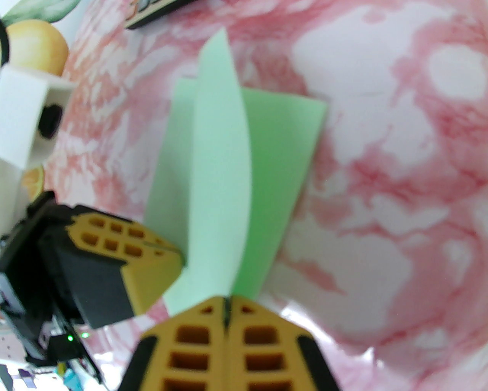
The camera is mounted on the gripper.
Quick one: fingertip distance to the calculator?
A: 0.447 metres
B: 0.315 metres
C: 0.157 metres
D: 0.222 metres
D
